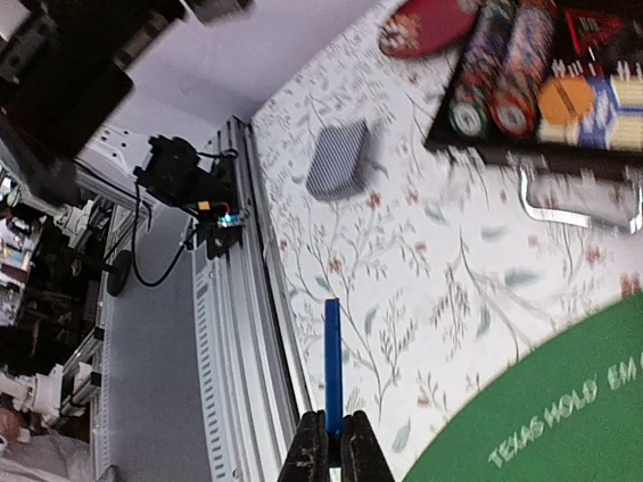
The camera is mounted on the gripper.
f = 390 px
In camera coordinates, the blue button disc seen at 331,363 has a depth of 9.7 cm.
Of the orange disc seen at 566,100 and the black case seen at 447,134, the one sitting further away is the black case.
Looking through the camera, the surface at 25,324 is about 242.5 cm away.
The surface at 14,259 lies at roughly 273.5 cm from the camera.
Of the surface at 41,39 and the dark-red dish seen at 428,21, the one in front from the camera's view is the surface at 41,39.
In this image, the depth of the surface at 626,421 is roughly 17.1 cm.
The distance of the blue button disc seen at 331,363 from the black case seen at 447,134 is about 27.6 cm.
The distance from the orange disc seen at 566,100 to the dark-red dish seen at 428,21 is 26.6 cm.
